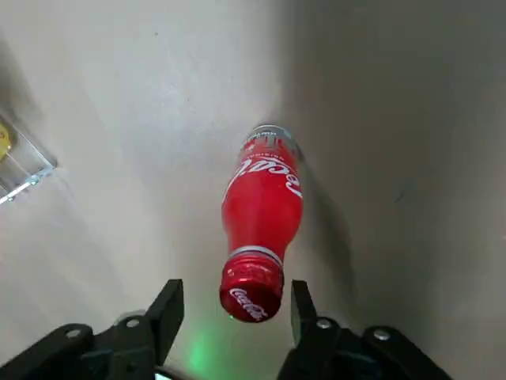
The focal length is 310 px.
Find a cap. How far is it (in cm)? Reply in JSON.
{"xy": [251, 279], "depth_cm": 12.7}
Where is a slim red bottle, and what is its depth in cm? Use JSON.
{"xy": [262, 202], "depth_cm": 17.1}
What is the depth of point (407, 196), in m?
0.296
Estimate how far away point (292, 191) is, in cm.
18.5
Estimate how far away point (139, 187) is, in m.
0.323
